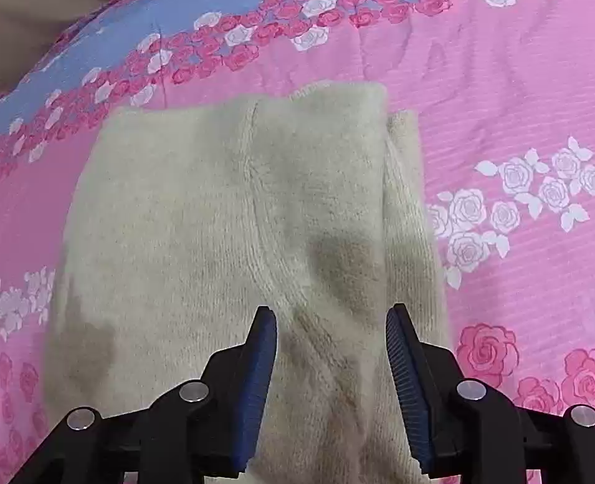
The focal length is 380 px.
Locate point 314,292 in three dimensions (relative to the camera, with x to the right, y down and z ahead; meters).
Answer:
(0.007, 0.021, 0.158)

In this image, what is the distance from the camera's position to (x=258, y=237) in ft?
0.57

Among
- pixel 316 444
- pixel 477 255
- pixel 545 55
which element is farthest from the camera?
pixel 545 55

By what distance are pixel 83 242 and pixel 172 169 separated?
73mm

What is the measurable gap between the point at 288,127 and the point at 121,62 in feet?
1.18

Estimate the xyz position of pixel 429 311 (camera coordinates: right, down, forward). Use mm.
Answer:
(55, 30, 154)

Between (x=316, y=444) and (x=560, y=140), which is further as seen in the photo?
(x=560, y=140)

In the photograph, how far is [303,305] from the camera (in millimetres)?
157

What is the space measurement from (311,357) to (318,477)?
0.05 m

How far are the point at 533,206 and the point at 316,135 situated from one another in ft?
0.44

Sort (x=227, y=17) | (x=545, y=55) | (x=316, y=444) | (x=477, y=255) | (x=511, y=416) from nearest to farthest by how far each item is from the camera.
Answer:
(x=511, y=416), (x=316, y=444), (x=477, y=255), (x=545, y=55), (x=227, y=17)

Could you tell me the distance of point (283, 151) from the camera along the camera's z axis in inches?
7.31

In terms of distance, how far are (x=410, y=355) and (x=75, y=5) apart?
79.3 centimetres

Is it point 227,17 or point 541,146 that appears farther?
point 227,17

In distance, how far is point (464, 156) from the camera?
0.726 ft

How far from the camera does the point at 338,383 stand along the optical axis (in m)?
0.14

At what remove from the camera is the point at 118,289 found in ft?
0.63

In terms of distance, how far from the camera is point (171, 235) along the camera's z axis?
0.20 metres

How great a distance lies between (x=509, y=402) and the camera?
0.223 feet

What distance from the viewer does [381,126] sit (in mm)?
176

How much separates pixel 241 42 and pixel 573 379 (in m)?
0.39

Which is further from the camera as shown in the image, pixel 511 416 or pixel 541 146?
pixel 541 146

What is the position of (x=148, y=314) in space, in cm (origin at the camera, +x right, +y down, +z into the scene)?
(-7.5, 3.7, 18.1)
